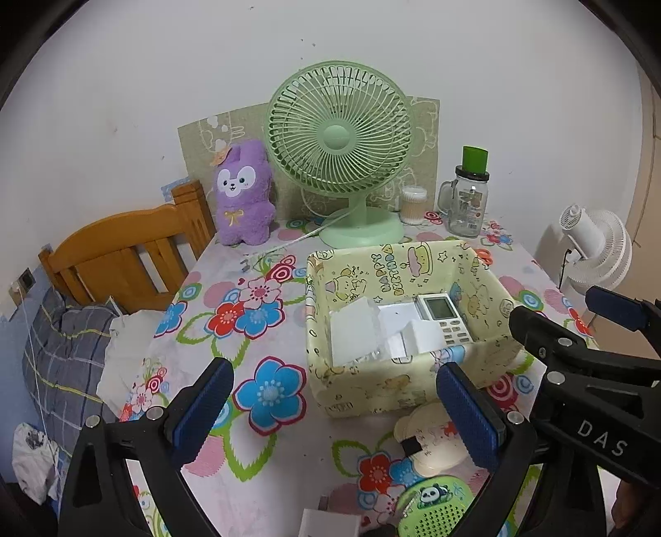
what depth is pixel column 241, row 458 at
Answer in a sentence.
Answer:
Seen from the camera, pixel column 241, row 458 lies at a depth of 199 mm.
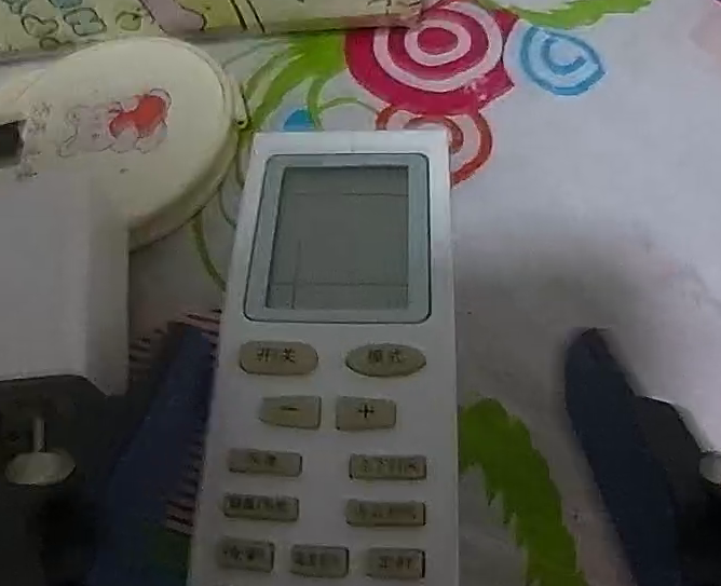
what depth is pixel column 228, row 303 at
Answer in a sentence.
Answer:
Seen from the camera, pixel column 228, row 303 lies at a depth of 126 mm.
